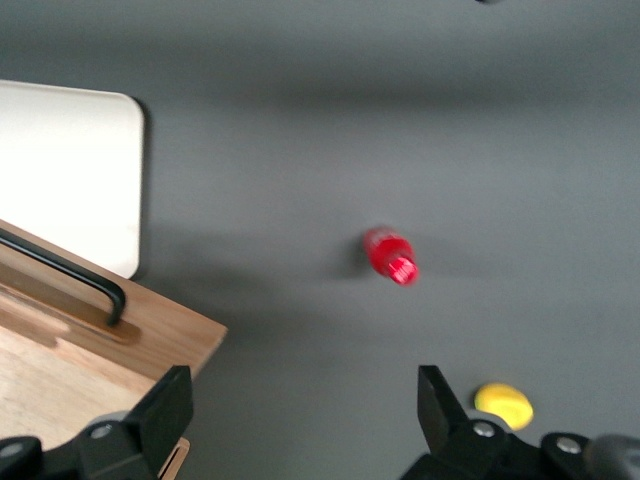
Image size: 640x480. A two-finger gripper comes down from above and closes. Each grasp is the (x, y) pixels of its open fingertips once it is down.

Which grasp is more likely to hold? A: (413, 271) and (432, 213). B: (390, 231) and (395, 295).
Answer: B

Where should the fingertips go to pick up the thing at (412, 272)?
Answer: [[374, 279], [415, 243]]

